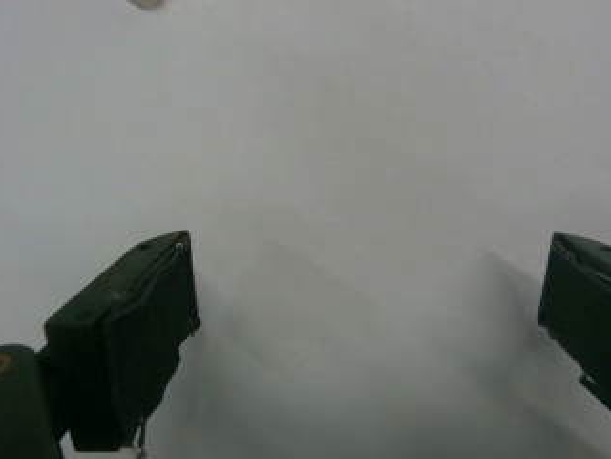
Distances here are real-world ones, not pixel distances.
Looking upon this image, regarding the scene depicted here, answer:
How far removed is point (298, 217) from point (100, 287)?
0.206ft

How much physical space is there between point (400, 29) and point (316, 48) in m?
0.03

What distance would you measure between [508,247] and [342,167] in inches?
2.11

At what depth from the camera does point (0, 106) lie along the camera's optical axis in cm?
14.0

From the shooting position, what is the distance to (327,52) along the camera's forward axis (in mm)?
133

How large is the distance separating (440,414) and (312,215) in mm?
65

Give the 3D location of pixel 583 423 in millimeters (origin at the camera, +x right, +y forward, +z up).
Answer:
(74, 105, -52)

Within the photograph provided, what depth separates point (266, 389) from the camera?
114 millimetres

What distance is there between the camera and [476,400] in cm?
10.9

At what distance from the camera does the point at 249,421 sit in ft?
0.37

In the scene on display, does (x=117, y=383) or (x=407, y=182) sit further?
(x=407, y=182)

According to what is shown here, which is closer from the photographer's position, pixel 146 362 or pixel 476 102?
pixel 146 362

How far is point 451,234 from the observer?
0.387 feet

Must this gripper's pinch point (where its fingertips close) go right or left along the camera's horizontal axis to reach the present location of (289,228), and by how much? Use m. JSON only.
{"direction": "left", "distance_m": 0.021}

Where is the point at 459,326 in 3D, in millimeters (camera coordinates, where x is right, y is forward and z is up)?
(43, 113, -27)

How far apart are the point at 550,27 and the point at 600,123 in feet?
0.12

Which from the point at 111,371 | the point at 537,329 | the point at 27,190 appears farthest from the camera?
the point at 27,190

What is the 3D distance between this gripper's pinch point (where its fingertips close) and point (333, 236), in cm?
1.3

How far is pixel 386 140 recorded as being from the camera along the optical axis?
125 mm

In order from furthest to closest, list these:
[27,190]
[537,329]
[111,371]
[27,190] > [537,329] > [111,371]

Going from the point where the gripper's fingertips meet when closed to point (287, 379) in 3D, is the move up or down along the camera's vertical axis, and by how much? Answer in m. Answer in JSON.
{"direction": "down", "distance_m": 0.035}

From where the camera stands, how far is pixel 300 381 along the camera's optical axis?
0.11 metres

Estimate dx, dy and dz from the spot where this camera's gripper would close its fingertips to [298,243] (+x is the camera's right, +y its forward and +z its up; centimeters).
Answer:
(-1.8, 1.0, 0.2)

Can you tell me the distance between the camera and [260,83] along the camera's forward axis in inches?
5.24

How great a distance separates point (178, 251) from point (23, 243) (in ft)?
0.24

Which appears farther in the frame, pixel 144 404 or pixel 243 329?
pixel 243 329

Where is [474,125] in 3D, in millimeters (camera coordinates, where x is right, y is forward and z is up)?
(52, 124, 32)
